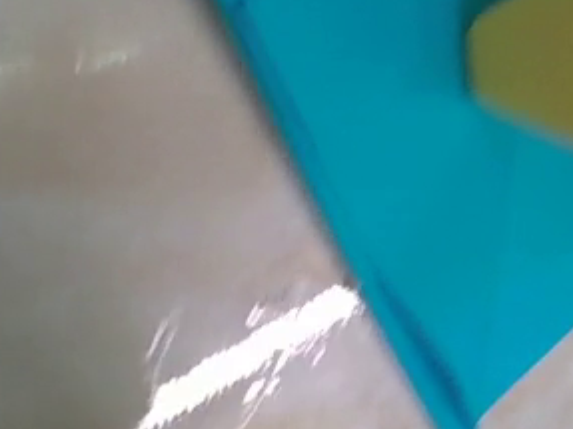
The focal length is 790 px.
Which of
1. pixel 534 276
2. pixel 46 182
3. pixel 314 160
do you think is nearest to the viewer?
pixel 46 182

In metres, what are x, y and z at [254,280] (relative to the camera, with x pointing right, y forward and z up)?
(-0.005, 0.123, -0.010)

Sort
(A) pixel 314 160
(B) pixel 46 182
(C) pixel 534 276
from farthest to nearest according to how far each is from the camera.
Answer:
1. (C) pixel 534 276
2. (A) pixel 314 160
3. (B) pixel 46 182

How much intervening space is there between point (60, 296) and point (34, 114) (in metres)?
0.025

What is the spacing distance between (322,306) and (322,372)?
11mm

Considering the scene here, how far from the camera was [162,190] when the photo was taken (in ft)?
0.375

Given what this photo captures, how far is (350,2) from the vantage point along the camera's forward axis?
127 millimetres

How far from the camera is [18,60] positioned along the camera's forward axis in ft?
0.338

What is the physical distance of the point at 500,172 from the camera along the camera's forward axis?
0.479ft

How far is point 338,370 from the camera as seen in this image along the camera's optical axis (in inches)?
5.22

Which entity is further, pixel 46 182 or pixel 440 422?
pixel 440 422

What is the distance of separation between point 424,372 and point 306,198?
0.041 metres

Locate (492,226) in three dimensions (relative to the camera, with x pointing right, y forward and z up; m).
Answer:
(0.039, 0.146, -0.002)

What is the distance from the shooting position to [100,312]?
111 millimetres

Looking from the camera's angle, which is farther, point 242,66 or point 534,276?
point 534,276

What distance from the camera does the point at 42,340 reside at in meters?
0.108

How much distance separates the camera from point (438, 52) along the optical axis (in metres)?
0.136

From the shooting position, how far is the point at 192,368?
119mm

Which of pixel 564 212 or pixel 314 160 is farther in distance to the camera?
pixel 564 212

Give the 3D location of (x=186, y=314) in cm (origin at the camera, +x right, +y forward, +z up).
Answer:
(-1.5, 11.8, -1.5)

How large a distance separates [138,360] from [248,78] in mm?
45
